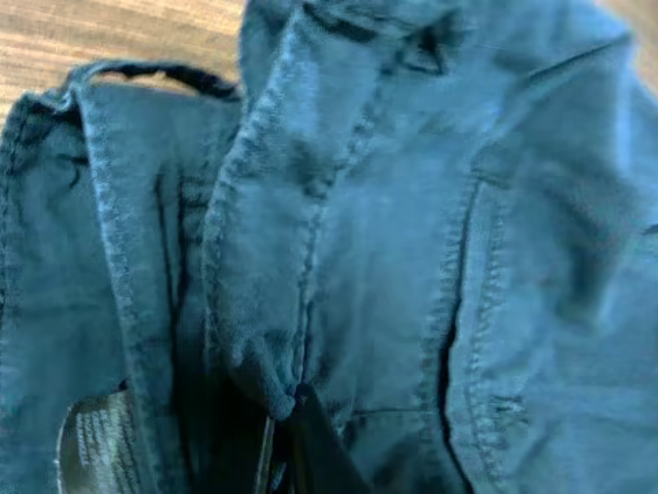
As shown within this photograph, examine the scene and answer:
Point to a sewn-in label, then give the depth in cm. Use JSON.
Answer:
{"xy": [93, 438], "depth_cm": 9.5}

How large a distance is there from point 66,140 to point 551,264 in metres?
0.182

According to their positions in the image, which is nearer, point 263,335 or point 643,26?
point 263,335

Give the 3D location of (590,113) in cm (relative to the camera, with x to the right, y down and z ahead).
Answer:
(10.7, -5.5, 19.2)

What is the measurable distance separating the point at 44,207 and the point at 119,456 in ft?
0.198

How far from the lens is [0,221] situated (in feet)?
0.308

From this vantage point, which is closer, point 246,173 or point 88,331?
point 88,331

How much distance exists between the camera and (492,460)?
6.28 inches

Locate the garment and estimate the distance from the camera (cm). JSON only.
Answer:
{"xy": [398, 206], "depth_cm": 15.7}

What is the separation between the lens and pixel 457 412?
0.155m

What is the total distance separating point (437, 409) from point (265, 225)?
0.085m

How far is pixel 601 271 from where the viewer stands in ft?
0.642

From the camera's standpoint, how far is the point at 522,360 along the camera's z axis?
17.7 centimetres

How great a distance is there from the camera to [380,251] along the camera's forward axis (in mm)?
150

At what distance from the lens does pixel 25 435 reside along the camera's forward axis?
0.291ft

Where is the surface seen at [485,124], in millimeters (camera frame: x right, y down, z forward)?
(62, -49, 182)

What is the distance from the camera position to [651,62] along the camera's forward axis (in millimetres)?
388
